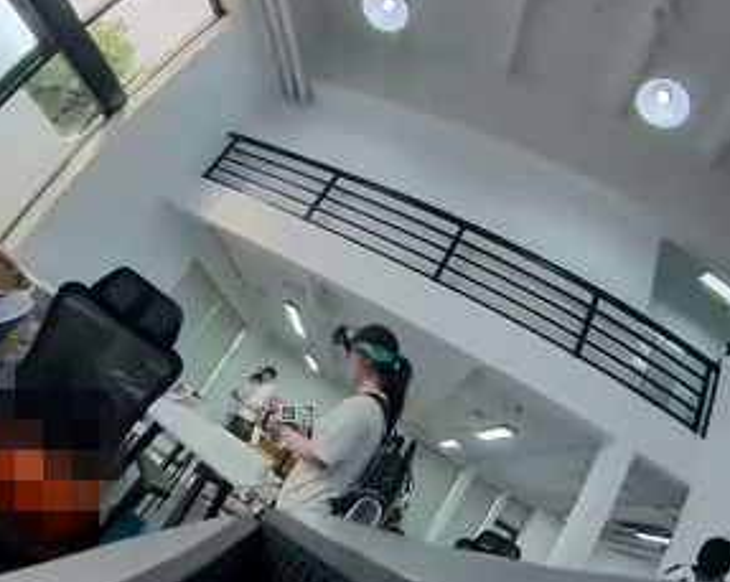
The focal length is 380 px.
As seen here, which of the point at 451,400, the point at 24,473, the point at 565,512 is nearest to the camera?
the point at 24,473

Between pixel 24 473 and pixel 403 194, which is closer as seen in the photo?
pixel 24 473

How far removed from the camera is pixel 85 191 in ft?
10.225

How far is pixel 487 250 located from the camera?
4103mm

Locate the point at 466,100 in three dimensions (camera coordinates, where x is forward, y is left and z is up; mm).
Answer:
(4952, -1405, 2477)

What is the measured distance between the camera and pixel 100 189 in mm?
3281

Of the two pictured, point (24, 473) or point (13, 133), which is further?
point (13, 133)

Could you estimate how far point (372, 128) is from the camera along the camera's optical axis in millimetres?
4850

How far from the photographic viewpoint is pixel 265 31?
172.61 inches

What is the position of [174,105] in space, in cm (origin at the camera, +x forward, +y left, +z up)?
(373.6, 201.9, 215.4)

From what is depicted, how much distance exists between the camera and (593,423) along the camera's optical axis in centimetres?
326.0

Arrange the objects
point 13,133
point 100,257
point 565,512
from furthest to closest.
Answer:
point 565,512 → point 100,257 → point 13,133

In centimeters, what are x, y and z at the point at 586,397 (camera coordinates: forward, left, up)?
(335.2, -202.8, -91.0)

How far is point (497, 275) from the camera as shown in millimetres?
3990

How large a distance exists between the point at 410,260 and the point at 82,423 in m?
3.481

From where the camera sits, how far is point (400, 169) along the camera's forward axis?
455.3 centimetres

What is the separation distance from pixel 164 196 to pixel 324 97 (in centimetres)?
265.4

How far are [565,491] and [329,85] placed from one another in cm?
741.6

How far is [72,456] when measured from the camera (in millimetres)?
937

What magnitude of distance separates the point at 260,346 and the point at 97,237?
3.895m

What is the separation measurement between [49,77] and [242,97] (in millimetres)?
2567

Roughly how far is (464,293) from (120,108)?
4047mm
